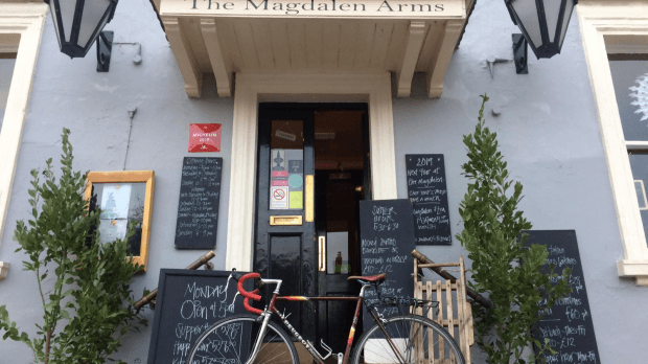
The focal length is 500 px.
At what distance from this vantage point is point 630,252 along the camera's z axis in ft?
13.5

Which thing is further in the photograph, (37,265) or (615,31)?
(615,31)

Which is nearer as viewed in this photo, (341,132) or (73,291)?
(73,291)

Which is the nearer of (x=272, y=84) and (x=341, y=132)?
(x=272, y=84)

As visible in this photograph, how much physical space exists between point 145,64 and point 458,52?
2.95 m

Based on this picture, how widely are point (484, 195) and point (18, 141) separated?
393 cm

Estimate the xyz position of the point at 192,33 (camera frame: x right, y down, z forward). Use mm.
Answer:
(-1080, -1218, 4152)

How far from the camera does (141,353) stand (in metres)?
3.91

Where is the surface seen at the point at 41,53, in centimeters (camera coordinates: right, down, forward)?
(-266, -121, 475)

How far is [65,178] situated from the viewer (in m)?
3.79

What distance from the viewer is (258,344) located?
10.8 feet

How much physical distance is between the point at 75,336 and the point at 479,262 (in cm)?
288

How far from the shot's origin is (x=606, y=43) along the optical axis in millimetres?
4922

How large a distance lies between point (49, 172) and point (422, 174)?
3.05 metres

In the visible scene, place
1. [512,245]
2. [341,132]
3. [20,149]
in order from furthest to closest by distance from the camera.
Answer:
[341,132]
[20,149]
[512,245]

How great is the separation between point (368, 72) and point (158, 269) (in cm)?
253

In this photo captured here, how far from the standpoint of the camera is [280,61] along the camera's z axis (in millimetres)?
4535

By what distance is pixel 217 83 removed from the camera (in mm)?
4496

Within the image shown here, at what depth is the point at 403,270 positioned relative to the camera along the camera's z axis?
4.00m

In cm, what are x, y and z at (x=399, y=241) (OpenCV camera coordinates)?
(61, 48, 409)

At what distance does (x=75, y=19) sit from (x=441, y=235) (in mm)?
3338

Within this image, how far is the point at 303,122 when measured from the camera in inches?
190

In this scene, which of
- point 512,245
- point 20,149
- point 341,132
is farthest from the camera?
point 341,132
